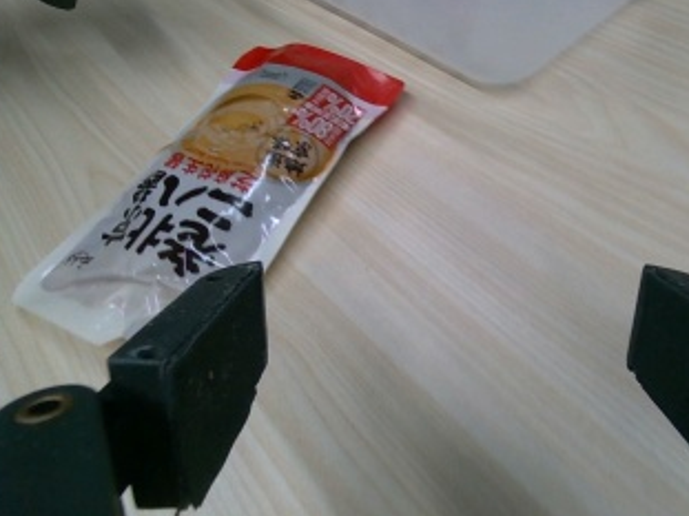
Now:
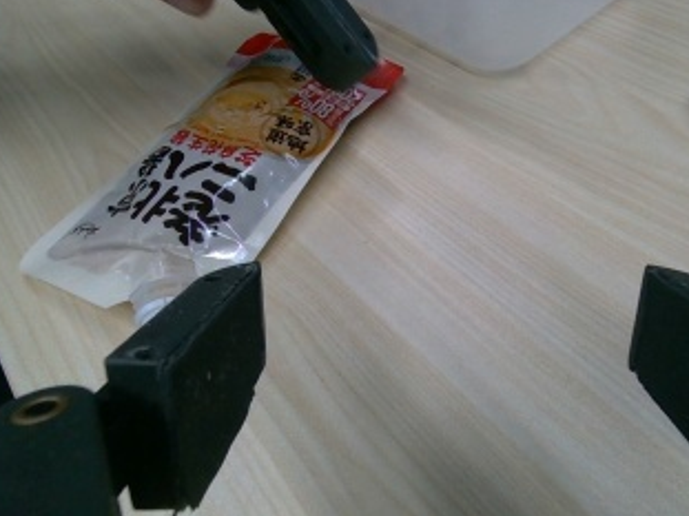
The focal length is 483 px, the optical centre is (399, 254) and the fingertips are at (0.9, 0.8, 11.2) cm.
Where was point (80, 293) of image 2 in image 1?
[74, 328]
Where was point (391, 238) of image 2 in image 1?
[392, 265]
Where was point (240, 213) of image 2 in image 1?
[237, 241]
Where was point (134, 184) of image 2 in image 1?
[128, 211]
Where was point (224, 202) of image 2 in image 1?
[221, 231]
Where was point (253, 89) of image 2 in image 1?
[249, 108]
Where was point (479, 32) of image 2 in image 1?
[484, 43]
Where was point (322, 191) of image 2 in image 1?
[321, 215]
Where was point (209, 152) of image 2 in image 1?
[204, 176]
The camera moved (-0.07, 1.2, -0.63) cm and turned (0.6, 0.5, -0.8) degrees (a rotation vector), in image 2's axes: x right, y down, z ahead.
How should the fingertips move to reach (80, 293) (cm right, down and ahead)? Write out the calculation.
Same point in image 1: (74, 328)
Lens distortion: small
Corrected for the turn = (74, 328) rotated by (-0.6, -0.5, 0.8) degrees = (66, 329)
Parallax in y = 329 - 293 = 36 px
Pixels from centre = 329 - 254 = 75 px
Depth = (focal length * move down - pixels from centre * move ahead) / parallax = (483 * 1.2 - 75 * (-0.63)) / 36 = (579.6 - (-47.25)) / 36 = 626.85 / 36 = 17.4 cm
Right of the camera = (x - centre x) * depth / focal length = (80 - 399) * 17.4 / 483 = -11.5 cm
Down from the camera = (y - centre y) * depth / focal length = (293 - 254) * 17.4 / 483 = 1.4 cm
Offset = (right, down, depth) - fingertips = (-11.5, 1.4, 17.4) - (0.9, 0.8, 11.2) = (-12.4, 0.6, 6.2) cm
Between the fingers? no
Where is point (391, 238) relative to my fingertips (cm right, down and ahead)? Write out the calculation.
Same point in image 1: (392, 265)
Lens distortion: small
Corrected for the turn = (392, 265) rotated by (-0.6, -0.5, 0.8) degrees = (388, 270)
Parallax in y = 270 - 238 = 32 px
Pixels from centre = 270 - 254 = 16 px
Depth = (focal length * move down - pixels from centre * move ahead) / parallax = (483 * 1.2 - 16 * (-0.63)) / 32 = (579.6 - (-10.08)) / 32 = 589.68 / 32 = 18.4 cm
Right of the camera = (x - centre x) * depth / focal length = (391 - 399) * 18.4 / 483 = -0.3 cm
Down from the camera = (y - centre y) * depth / focal length = (238 - 254) * 18.4 / 483 = -0.6 cm
Offset = (right, down, depth) - fingertips = (-0.3, -0.6, 18.4) - (0.9, 0.8, 11.2) = (-1.2, -1.4, 7.2) cm
Between the fingers? no
